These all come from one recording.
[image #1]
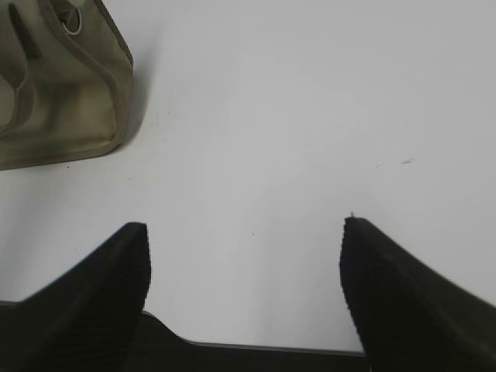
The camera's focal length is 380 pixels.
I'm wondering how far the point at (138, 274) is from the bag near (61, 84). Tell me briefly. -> 13.7 in
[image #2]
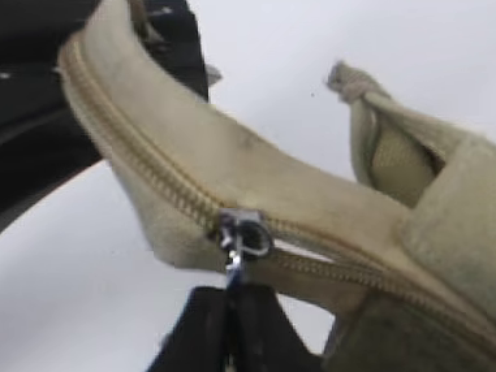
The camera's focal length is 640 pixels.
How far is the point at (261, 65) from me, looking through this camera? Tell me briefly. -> The depth is 16.1 in.
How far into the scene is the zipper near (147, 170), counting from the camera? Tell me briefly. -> 4.7 in or so.
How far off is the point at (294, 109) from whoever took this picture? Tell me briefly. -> Estimated at 15.3 in.
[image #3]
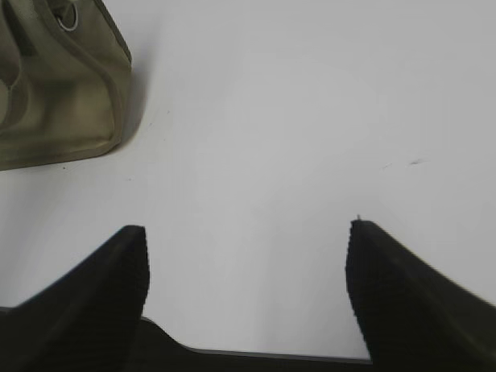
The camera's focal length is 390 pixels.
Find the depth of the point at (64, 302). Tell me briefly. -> About 3.1 in.
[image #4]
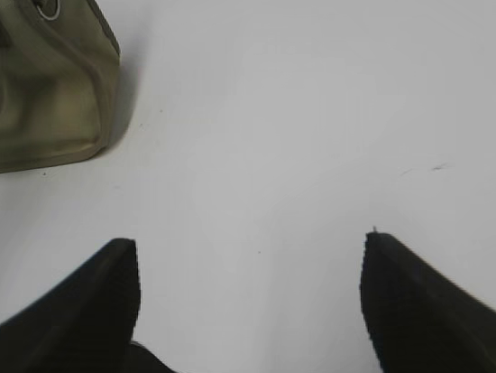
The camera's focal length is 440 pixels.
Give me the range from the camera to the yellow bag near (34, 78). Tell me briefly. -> Around 15.5 in.
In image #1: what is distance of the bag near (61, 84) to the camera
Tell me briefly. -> Its depth is about 15.5 in.
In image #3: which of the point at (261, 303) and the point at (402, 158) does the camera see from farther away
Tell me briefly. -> The point at (402, 158).
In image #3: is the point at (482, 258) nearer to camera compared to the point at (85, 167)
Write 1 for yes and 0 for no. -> 1
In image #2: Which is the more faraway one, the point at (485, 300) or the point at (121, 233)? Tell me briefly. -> It would be the point at (121, 233).
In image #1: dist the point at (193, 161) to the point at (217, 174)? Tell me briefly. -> approx 1.3 in
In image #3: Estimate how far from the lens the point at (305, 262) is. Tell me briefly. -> 13.7 in.
